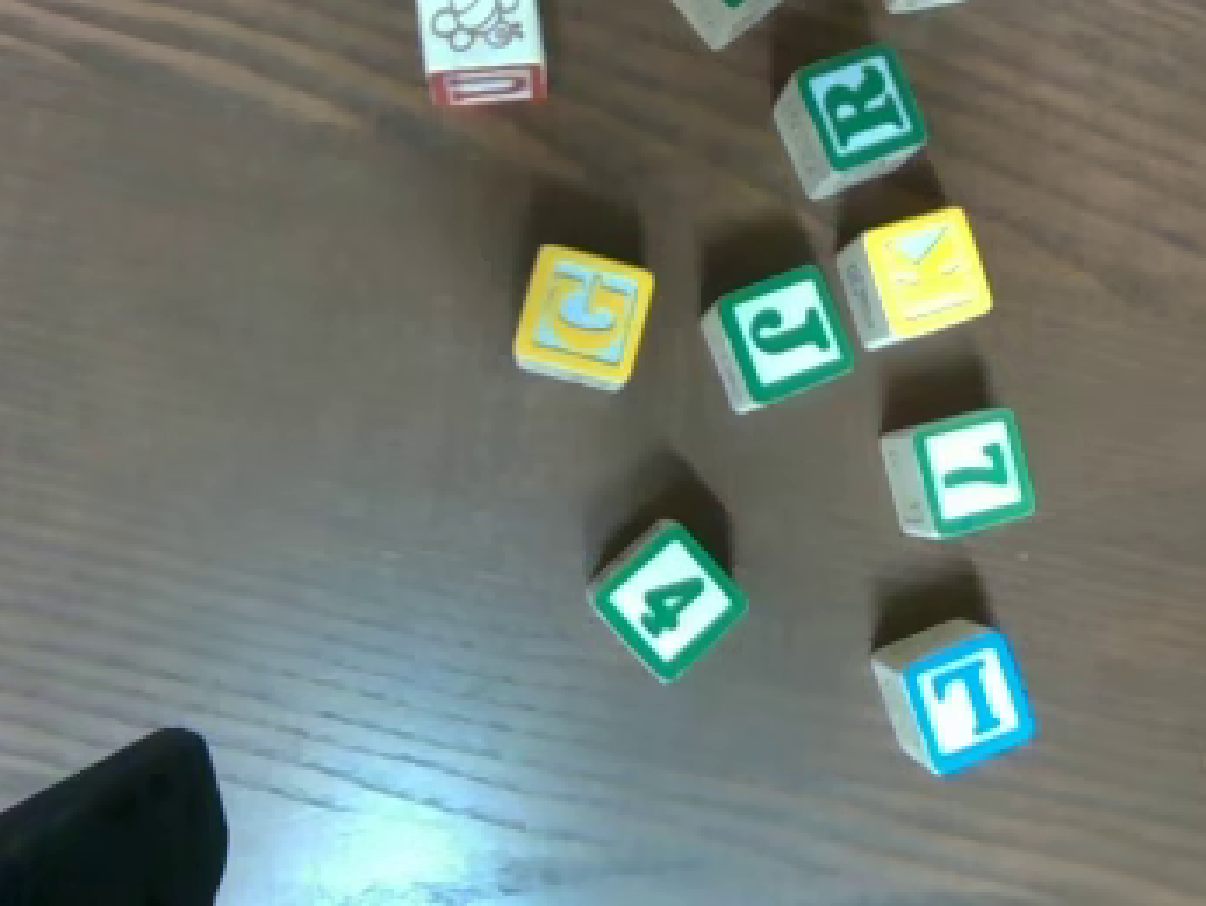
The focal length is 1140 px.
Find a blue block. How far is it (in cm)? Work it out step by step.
Location: (956, 691)
Edge pixels: (892, 721), (1019, 670)
Size in pixels = √((1019 - 892)² + (721 - 670)²) = 137 px
True size ≈ 3.6 cm
Distance = focal length × true size / size in pixels = 1140 × 3.6 / 137 = 30.0 cm
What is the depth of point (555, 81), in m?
0.320
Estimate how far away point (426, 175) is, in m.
0.312
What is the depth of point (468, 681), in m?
0.304
